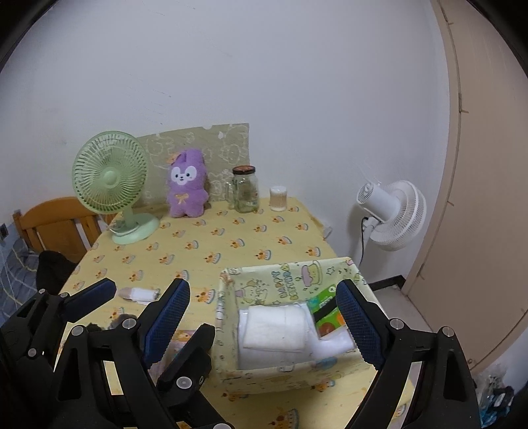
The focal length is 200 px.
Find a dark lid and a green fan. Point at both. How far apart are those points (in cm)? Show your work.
Dark lid: pixel (241, 170), depth ≈ 58.9 cm
Green fan: pixel (109, 172), depth ≈ 36.3 cm
Difference in the image plane ≈ 29.6 cm
Depth difference = 58.9 - 36.3 = 22.6 cm
Distance = sqrt(difference in the image plane^2 + depth difference^2) = sqrt(29.6^2 + 22.6^2) = 37.2 cm
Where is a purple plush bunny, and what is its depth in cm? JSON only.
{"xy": [187, 195], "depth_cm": 59.9}
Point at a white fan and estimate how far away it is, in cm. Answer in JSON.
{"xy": [396, 206], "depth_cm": 62.7}
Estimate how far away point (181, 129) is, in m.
0.593
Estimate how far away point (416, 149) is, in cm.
72.3
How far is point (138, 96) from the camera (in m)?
0.498
